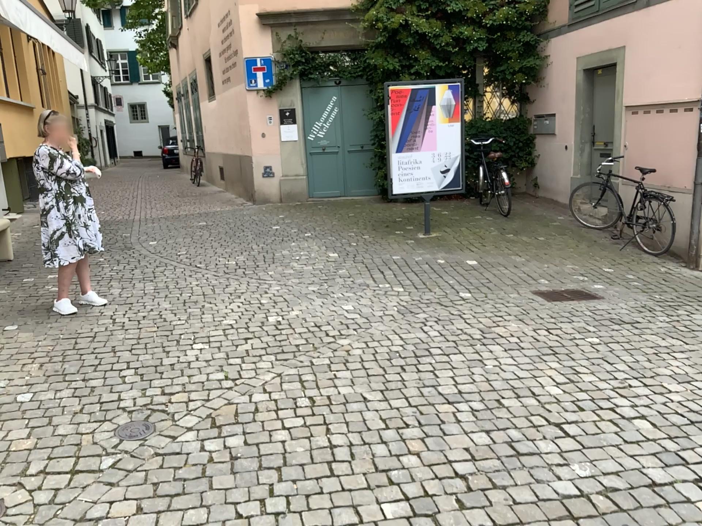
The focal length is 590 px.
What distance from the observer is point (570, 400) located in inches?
127

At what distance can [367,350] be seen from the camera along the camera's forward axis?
395cm

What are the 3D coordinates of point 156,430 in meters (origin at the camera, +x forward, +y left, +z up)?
(2.90, 0.93, -0.83)

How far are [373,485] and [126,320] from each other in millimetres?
2818

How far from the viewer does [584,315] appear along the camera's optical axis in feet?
15.5

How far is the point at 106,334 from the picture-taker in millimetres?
4234

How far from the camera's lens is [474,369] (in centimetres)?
362

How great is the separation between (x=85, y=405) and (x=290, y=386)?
1112 millimetres

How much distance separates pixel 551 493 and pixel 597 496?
0.19m

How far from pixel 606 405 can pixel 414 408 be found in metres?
1.04

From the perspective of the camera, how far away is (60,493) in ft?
7.83

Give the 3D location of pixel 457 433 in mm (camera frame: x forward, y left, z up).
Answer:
(2863, -551, -829)

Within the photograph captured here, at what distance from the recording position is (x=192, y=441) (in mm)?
2799

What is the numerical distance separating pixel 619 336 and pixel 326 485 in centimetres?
277

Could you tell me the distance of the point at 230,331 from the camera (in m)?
4.33

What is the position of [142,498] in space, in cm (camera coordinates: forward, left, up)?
(235, 81, -94)

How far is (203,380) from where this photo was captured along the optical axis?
137 inches
